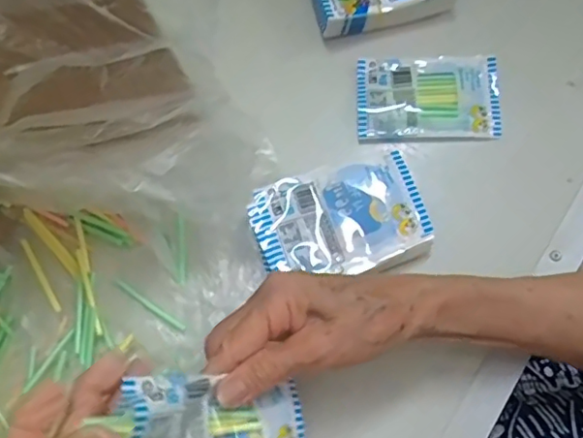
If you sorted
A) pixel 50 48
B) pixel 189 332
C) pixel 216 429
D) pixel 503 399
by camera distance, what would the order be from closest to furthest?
1. pixel 50 48
2. pixel 216 429
3. pixel 503 399
4. pixel 189 332

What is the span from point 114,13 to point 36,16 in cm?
3.7

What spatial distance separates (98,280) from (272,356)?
171 mm

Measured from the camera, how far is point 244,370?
0.293m

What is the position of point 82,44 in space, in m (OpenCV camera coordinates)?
(-0.092, -0.077, 0.268)

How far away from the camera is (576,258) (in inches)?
14.85

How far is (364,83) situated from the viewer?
1.424 feet

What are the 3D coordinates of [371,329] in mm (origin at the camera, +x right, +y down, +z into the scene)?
(41, 57, 293)

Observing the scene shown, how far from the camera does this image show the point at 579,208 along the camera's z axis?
37.9cm

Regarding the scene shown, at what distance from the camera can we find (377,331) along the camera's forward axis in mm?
294

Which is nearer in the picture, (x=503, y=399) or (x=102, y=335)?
(x=503, y=399)

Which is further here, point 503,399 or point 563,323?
point 503,399

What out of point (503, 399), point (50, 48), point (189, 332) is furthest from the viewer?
point (189, 332)

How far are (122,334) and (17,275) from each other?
0.085m

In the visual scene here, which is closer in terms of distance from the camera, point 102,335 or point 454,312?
point 454,312

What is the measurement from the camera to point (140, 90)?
1.091 ft

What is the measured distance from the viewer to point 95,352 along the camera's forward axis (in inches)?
15.46

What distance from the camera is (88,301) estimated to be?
0.396 m

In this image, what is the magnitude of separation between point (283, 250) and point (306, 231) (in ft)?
0.067

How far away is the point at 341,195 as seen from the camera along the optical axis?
0.386m

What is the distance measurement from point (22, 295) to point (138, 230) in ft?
0.286

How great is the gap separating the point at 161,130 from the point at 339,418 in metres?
0.209

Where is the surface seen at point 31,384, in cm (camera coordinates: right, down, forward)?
(-16.4, 10.6, 37.9)
